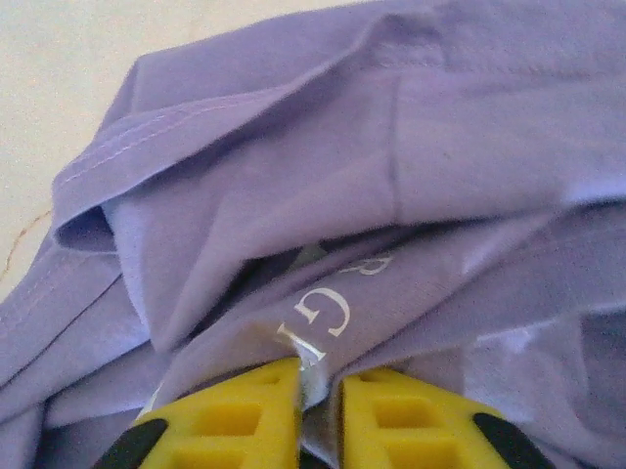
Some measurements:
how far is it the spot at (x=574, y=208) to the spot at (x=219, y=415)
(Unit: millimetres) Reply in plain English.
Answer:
I'd say 88 mm.
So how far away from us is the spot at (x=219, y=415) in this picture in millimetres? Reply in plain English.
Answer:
Roughly 71 mm.
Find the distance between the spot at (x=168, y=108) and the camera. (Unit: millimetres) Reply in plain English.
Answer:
Approximately 120 mm.
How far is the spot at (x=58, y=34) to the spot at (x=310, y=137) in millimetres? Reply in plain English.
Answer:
About 133 mm apart.
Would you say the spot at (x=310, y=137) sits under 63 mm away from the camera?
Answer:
No
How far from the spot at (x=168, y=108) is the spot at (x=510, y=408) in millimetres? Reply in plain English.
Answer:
They're about 127 mm apart.
